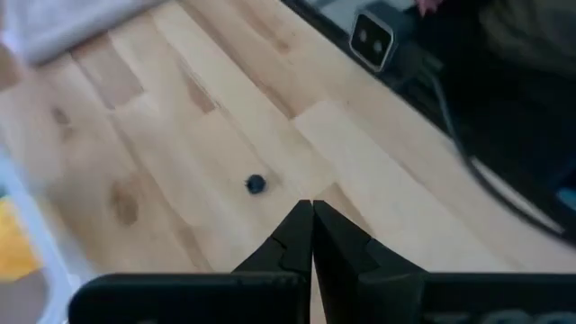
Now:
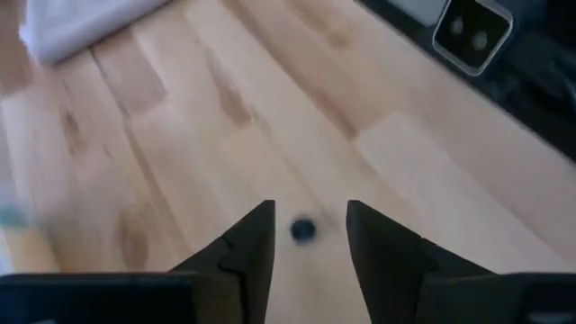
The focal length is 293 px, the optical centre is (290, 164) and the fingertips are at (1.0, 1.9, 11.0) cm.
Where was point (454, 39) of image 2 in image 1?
[363, 45]
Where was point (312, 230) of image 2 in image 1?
[262, 184]
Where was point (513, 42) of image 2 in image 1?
[398, 48]
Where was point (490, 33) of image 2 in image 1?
[382, 41]
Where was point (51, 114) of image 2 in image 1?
[40, 108]
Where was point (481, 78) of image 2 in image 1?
[383, 74]
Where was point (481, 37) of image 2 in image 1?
[378, 44]
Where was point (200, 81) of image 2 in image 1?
[171, 78]
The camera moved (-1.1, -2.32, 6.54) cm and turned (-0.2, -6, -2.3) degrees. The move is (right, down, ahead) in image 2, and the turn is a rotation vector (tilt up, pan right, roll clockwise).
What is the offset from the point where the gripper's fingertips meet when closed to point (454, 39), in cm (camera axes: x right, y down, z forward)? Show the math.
Same point in image 1: (363, 45)
Lens distortion: small
Without the rotation = (363, 45) rotated by (0.2, 6, 2.3) degrees = (402, 44)
Disparity in x = 402 - 454 = -52 px
Pixels from centre = 402 - 290 = 112 px
Depth = (focal length * move right - pixels from centre * move ahead) / disparity = (293 * (-1.1) - 112 * 6.54) / (-52) = (-322.3 - 732.48) / (-52) = -1054.78 / (-52) = 20.3 cm
Right of the camera ≈ 11.6 cm
Down from the camera ≈ -8.8 cm
Offset = (right, down, depth) - fingertips = (11.6, -8.8, 20.3) - (1.0, 1.9, 11.0) = (10.6, -10.7, 9.3) cm
Is that point where the fingertips would close? no
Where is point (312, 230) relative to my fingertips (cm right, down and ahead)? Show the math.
Same point in image 1: (262, 184)
Lens distortion: small
Without the rotation = (262, 184) rotated by (0.2, 6, 2.3) degrees = (292, 182)
Disparity in y = 182 - 230 = -48 px
Pixels from centre = 182 - 164 = 18 px
Depth = (focal length * move down - pixels from centre * move ahead) / disparity = (293 * (-2.32) - 18 * 6.54) / (-48) = (-679.76 - 117.72) / (-48) = -797.48 / (-48) = 16.6 cm
Right of the camera = (x - centre x) * depth / focal length = (312 - 290) * 16.6 / 293 = 1.2 cm
Down from the camera = (y - centre y) * depth / focal length = (230 - 164) * 16.6 / 293 = 3.7 cm
Offset = (right, down, depth) - fingertips = (1.2, 3.7, 16.6) - (1.0, 1.9, 11.0) = (0.2, 1.8, 5.6) cm
Is that point where the fingertips would close? no
